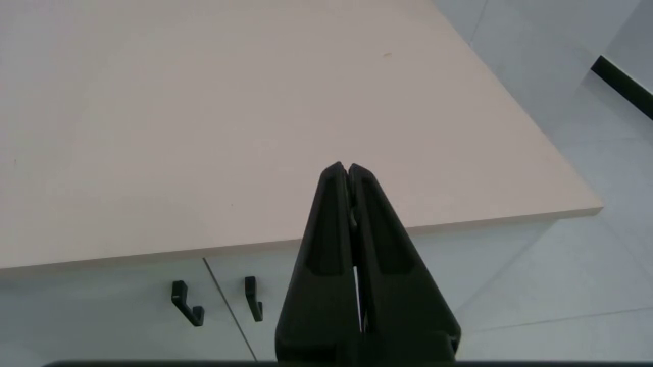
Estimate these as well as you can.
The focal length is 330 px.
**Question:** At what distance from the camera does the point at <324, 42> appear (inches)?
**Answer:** 21.7 inches

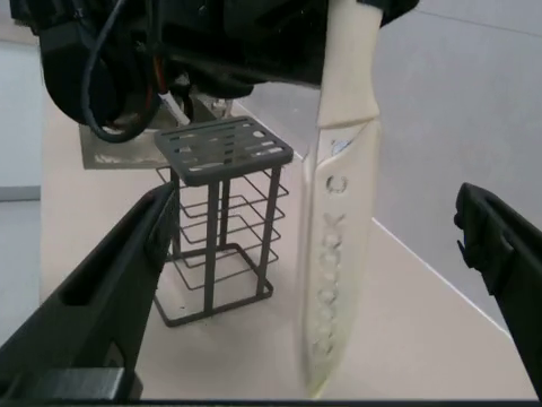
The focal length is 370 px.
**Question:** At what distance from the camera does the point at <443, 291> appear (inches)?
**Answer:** 22.3 inches

